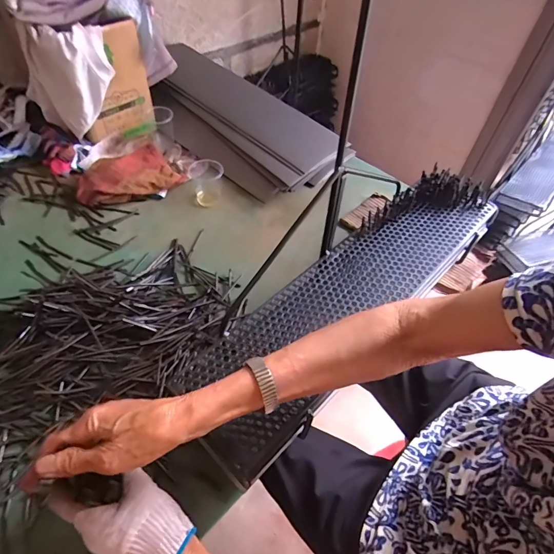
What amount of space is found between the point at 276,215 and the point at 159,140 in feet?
1.267

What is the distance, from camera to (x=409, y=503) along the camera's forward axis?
0.465 m

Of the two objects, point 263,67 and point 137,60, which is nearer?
point 137,60

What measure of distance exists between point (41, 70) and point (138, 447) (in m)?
0.800

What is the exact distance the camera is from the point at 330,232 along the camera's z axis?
0.555 meters

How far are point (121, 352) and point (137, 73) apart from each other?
2.097ft

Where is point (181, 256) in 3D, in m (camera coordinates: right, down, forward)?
(-0.174, -0.038, 0.672)

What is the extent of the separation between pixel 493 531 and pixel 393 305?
0.687 ft

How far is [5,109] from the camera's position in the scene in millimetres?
885

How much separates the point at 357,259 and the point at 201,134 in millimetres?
525

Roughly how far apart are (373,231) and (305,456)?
1.213ft

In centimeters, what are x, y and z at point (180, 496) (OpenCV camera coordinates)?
(-11.3, 25.9, 43.6)

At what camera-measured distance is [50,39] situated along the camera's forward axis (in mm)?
674

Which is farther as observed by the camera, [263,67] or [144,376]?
[263,67]

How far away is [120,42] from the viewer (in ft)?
2.498

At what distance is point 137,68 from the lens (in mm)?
821

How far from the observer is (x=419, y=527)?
43.3cm

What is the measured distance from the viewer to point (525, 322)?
26.7cm

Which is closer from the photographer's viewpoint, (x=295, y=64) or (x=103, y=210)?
(x=103, y=210)

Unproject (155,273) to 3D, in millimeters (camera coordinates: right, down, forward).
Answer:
(-210, -7, 639)

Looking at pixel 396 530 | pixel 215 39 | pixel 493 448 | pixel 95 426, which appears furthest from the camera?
pixel 215 39

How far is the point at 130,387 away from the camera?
0.512 metres

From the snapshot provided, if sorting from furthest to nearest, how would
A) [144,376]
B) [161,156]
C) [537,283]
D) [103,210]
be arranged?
[161,156] > [103,210] > [144,376] > [537,283]
